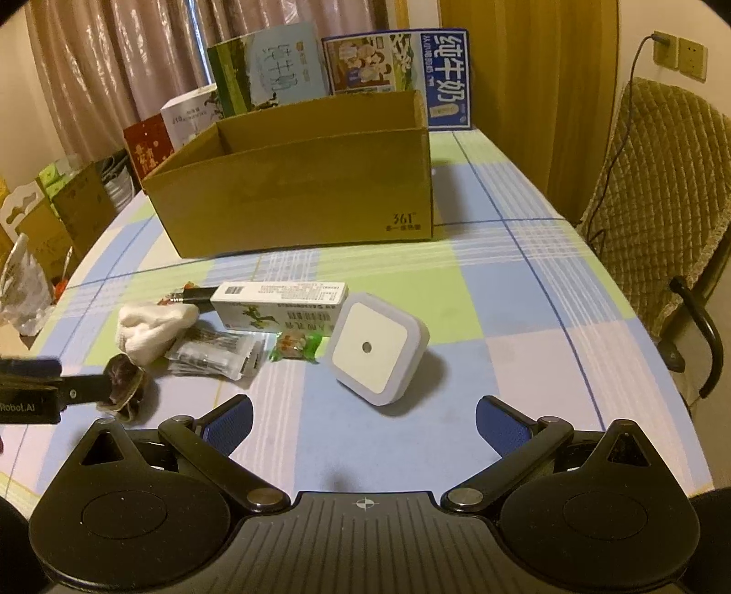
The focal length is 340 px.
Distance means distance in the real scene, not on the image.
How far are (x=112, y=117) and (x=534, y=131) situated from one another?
5.987 ft

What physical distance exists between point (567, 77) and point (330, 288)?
2.732ft

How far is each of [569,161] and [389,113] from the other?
0.64 m

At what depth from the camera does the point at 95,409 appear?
25.8 centimetres

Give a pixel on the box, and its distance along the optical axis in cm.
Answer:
[297, 183], 32.3 cm

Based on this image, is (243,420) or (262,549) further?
(243,420)

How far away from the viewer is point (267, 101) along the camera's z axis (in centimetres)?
53.4

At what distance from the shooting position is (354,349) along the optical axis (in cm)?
23.3

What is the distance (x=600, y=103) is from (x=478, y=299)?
0.83 meters

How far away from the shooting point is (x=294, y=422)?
237 mm

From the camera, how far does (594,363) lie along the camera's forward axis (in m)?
0.23

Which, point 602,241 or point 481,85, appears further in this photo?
point 602,241

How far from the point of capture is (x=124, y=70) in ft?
3.21

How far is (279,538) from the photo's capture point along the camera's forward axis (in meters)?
0.05

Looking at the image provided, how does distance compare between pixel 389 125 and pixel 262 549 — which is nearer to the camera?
pixel 262 549

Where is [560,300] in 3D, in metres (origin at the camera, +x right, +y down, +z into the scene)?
(0.182, -0.014, 0.283)

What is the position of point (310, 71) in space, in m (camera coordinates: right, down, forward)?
(-0.102, -0.444, 0.500)

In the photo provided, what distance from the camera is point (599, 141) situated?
2.321 ft
